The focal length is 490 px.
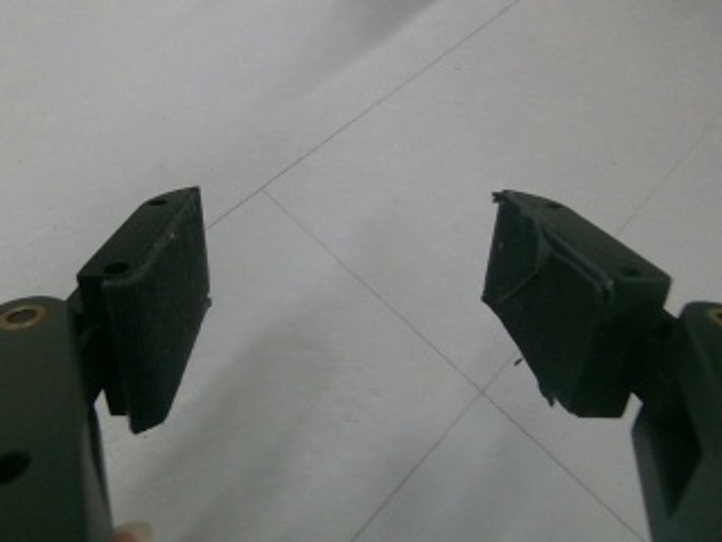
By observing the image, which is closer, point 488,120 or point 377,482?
point 377,482

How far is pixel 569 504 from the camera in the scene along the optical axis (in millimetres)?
132

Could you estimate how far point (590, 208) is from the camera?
0.565ft

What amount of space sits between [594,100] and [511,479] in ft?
0.47

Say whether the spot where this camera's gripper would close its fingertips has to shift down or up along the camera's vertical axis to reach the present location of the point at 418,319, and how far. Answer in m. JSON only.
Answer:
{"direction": "down", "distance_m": 0.019}

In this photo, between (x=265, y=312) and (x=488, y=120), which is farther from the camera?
(x=488, y=120)

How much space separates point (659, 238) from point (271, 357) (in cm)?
13.5

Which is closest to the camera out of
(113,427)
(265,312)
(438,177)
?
(113,427)

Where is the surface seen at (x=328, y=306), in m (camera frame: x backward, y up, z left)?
(-0.147, -0.010, 0.010)

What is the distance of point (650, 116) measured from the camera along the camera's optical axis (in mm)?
192

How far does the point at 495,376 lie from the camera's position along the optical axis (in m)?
0.14

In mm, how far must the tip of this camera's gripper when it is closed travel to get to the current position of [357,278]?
45

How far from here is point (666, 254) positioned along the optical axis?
171mm

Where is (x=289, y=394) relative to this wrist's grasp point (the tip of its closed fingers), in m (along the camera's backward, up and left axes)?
(-0.027, -0.039, 0.015)

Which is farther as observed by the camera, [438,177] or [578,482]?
[438,177]

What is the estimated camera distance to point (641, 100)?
0.20 m

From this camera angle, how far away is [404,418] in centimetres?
13.6

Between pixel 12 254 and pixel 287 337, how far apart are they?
89mm

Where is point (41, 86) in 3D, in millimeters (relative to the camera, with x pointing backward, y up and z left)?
(-170, 68, 118)

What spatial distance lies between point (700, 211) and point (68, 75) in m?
0.23

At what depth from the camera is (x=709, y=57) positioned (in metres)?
0.21

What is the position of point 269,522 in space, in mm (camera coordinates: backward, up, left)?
(-120, -63, 23)

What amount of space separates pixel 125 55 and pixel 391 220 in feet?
0.40

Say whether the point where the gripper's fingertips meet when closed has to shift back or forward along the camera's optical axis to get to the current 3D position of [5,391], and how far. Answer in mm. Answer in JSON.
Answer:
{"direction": "back", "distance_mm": 50}

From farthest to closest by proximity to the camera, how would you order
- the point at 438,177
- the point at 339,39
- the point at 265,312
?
the point at 339,39
the point at 438,177
the point at 265,312

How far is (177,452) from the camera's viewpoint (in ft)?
0.41

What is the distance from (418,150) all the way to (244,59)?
77 millimetres
